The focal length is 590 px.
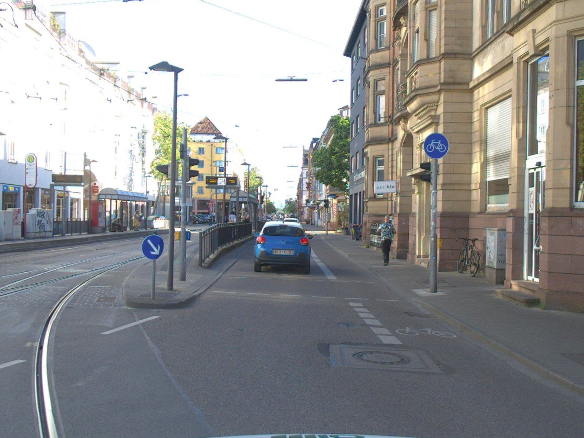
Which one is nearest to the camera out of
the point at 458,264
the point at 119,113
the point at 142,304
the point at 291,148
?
the point at 142,304

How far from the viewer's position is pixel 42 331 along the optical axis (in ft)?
22.9

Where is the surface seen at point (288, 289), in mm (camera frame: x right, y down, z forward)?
(-71, 1395, 12253)

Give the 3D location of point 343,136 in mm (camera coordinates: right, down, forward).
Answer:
(5437, -8290, 62063)

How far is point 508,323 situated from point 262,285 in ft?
19.9

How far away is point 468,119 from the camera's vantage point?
18.3 metres

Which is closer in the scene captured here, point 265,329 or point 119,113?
point 265,329

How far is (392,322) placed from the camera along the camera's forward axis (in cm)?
831

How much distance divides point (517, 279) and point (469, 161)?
22.2 ft

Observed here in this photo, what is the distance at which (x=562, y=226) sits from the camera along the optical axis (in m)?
10.5

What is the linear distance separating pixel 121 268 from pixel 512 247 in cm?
1034

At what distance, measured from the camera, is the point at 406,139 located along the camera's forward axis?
2444cm

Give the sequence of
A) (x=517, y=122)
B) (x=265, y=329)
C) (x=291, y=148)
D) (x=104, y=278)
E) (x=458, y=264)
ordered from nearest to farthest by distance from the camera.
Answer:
1. (x=265, y=329)
2. (x=104, y=278)
3. (x=517, y=122)
4. (x=458, y=264)
5. (x=291, y=148)

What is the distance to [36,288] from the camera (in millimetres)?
11141

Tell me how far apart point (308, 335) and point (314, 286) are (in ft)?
20.4

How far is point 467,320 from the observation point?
9173mm

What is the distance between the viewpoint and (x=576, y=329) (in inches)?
308

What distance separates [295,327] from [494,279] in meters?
8.65

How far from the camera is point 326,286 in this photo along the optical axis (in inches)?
525

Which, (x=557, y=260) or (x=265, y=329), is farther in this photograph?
(x=557, y=260)

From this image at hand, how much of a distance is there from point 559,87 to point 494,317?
14.9ft

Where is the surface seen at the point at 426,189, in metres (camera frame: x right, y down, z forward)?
(4.75, -0.99, 20.80)

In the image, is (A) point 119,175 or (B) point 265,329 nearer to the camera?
(B) point 265,329
